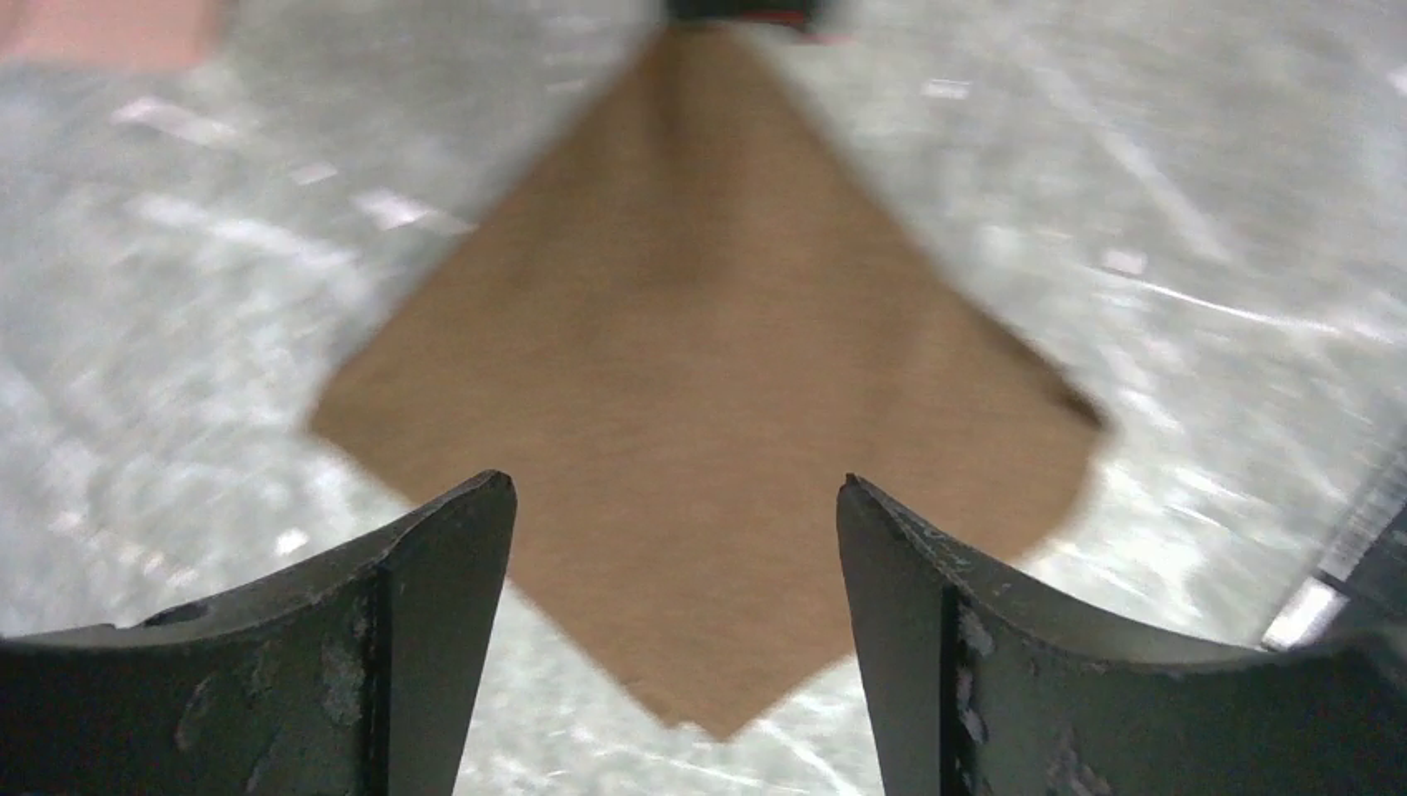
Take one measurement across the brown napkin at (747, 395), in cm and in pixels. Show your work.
Physical size: about 23.5 cm
Edges: (543, 610), (902, 234)
Size in pixels = sqrt((902 - 543)^2 + (610 - 234)^2) = 520 px
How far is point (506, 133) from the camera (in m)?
0.287
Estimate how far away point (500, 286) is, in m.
0.305
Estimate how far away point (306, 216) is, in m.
0.306
